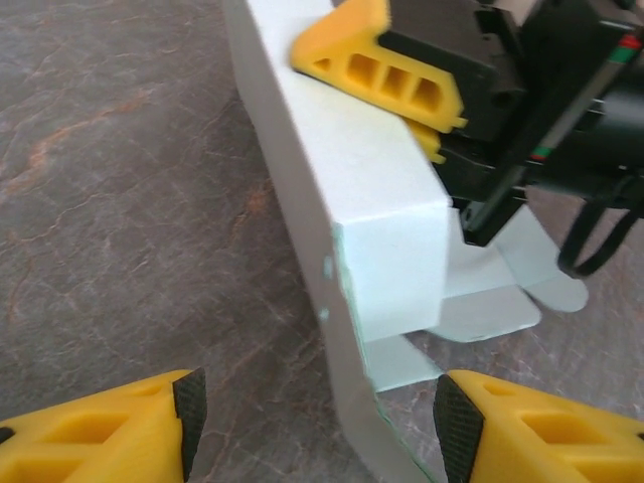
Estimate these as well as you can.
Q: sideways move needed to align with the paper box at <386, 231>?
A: Right: 18 mm
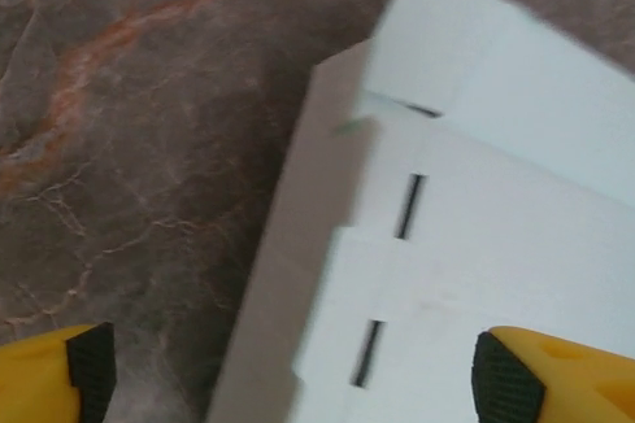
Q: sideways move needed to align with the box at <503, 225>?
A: Right: 69 mm
